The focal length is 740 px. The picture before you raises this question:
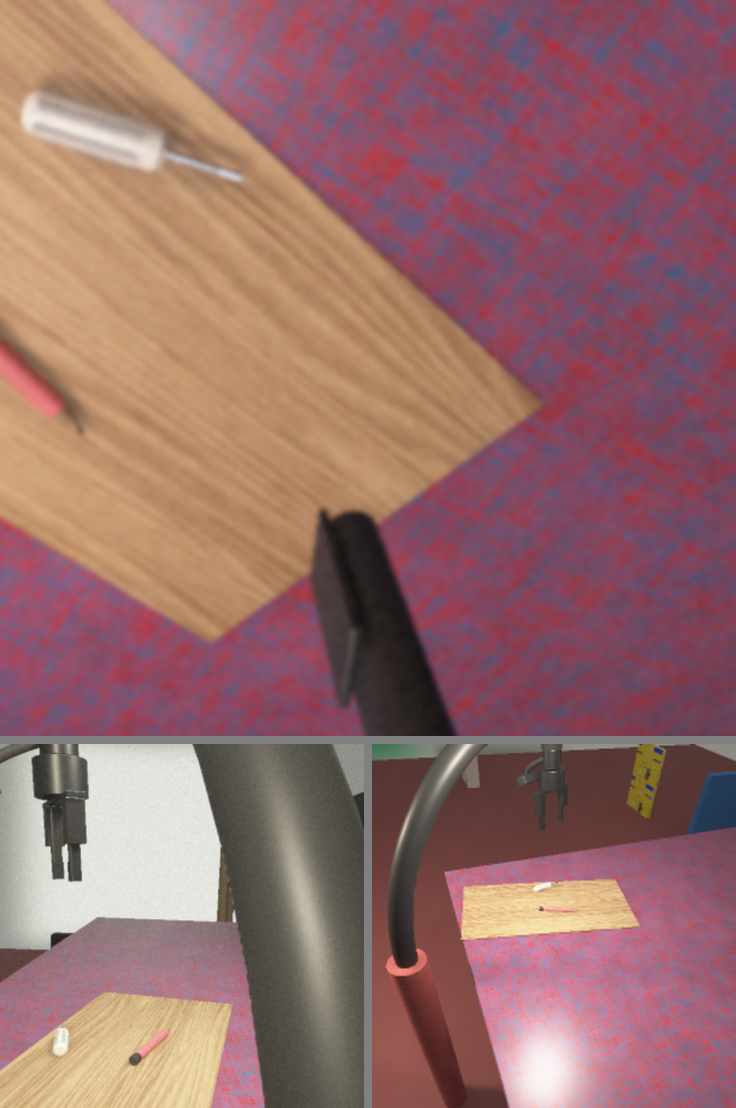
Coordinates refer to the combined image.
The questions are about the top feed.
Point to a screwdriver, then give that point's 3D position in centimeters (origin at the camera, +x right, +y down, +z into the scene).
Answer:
(106, 133), at (-10.0, -9.0, 26.4)

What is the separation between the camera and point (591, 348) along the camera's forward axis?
0.40 metres

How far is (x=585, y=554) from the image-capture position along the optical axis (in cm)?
48.4

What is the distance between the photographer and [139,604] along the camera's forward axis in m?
0.44

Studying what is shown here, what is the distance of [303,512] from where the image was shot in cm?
41.8

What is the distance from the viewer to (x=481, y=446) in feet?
1.37

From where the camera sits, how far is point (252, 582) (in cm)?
44.0

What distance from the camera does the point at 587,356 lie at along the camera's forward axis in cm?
40.3
